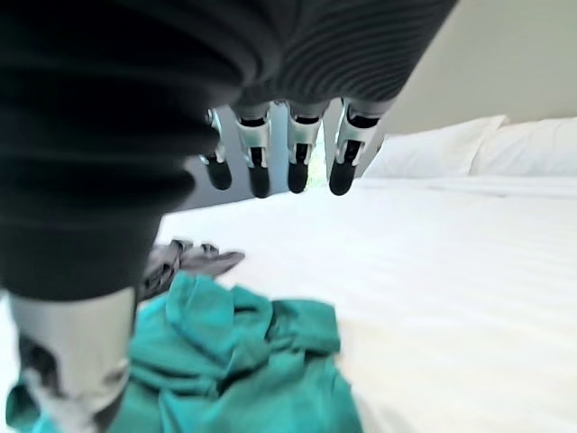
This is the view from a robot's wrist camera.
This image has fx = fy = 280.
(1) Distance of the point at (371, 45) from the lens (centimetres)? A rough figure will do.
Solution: 7 centimetres
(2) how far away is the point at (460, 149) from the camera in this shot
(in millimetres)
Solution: 951 millimetres
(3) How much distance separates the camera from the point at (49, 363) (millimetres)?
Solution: 65 millimetres
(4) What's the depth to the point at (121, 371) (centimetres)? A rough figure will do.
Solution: 8 centimetres
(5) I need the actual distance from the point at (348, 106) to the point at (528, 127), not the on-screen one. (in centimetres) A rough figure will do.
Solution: 109 centimetres
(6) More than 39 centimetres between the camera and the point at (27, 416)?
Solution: No
